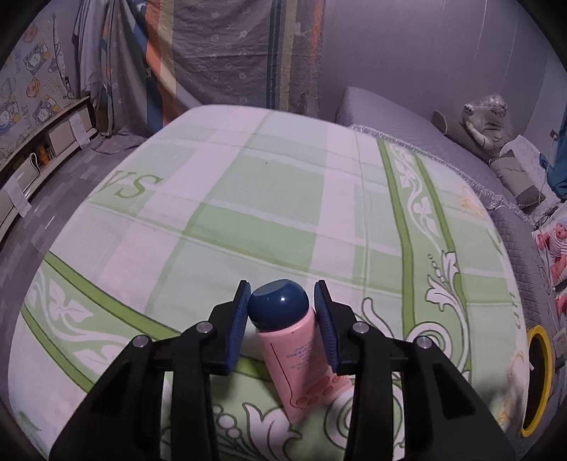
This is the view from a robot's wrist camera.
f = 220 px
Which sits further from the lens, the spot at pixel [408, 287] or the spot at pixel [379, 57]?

spot at pixel [379, 57]

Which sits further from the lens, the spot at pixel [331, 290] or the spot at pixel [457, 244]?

spot at pixel [457, 244]

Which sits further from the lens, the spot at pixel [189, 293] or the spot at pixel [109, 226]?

spot at pixel [109, 226]

